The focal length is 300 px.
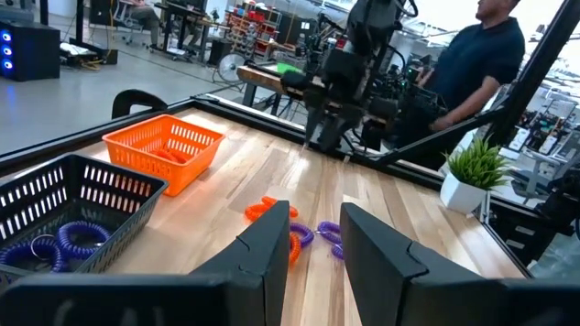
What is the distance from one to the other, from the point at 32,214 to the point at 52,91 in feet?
9.767

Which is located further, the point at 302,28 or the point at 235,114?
the point at 302,28

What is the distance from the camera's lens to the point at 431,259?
0.065 meters

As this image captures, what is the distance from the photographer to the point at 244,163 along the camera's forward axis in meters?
0.561

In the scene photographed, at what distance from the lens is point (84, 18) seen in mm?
3644

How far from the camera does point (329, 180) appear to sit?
0.601 m

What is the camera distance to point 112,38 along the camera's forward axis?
417.5 centimetres

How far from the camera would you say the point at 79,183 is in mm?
334

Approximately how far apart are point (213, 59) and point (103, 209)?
3.803 metres

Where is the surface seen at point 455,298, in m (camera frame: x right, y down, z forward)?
(0.026, 0.021, 0.045)

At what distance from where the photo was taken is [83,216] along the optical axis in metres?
0.320

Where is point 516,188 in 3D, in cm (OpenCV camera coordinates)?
(169.3, 18.9, 217.1)

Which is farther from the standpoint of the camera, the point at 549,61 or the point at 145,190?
the point at 549,61

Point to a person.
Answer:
[475, 61]

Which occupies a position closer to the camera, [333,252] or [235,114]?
[333,252]

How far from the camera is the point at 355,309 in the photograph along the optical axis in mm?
302

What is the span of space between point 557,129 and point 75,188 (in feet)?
12.077

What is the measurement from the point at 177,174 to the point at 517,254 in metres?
0.828
